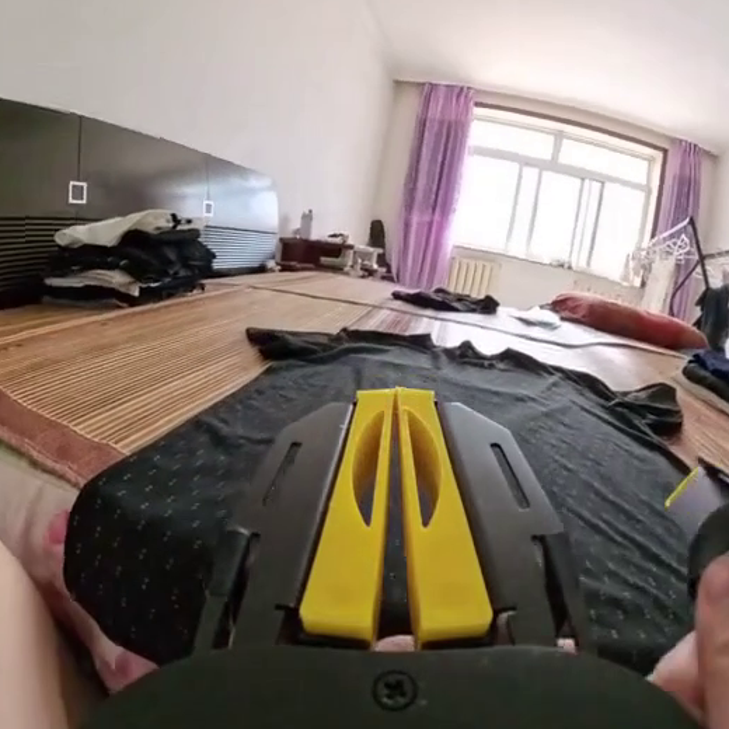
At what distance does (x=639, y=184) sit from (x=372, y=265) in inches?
123.22

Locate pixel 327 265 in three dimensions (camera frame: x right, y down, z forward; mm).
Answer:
(-217, -574, 2258)

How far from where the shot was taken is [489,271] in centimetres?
373.3

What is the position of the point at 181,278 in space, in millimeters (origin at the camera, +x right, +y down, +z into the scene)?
(-471, -225, 954)

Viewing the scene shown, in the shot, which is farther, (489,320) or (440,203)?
(440,203)

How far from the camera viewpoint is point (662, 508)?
299 millimetres

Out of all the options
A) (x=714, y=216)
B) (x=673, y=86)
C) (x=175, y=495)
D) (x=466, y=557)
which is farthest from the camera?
(x=714, y=216)

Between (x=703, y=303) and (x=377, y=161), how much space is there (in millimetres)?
3103

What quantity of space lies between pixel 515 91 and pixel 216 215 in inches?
132.25

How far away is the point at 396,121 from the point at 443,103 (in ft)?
1.69

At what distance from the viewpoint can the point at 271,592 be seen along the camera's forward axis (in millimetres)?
63

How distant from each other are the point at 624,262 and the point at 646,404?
3.77 meters

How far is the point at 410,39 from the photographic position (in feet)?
9.09

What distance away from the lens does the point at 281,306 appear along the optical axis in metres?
0.99

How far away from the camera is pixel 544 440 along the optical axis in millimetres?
427

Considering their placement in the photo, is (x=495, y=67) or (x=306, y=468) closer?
(x=306, y=468)

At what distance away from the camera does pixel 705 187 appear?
291.8 centimetres

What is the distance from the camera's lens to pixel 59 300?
33.28 inches

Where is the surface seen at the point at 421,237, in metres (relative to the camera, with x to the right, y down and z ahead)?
(0.534, -1.226, 3.682)

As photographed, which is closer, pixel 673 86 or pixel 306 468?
pixel 306 468

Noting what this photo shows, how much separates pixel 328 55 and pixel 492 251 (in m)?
2.34

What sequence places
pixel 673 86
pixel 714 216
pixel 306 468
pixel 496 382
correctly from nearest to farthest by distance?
1. pixel 306 468
2. pixel 496 382
3. pixel 673 86
4. pixel 714 216

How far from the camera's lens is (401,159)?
3672mm
